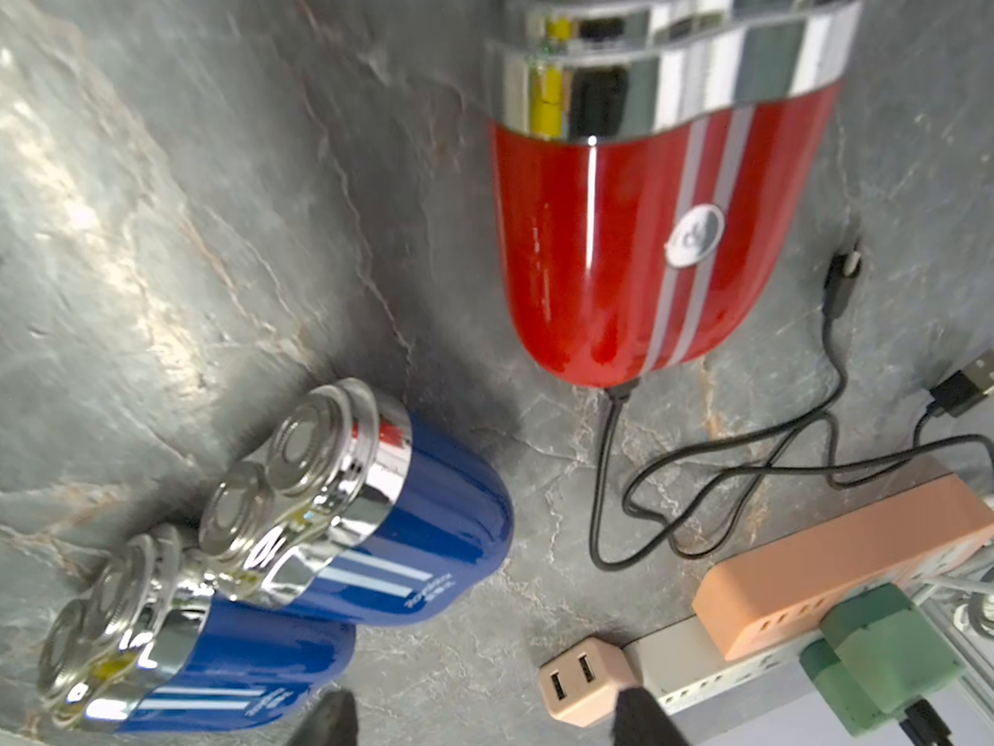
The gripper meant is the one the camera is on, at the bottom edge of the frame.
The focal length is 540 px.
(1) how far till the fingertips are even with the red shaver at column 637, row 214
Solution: 0.9 inches
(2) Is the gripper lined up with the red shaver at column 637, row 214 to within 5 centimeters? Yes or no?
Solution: no
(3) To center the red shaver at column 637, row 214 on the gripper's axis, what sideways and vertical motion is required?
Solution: right 1.0 inches and up 3.0 inches
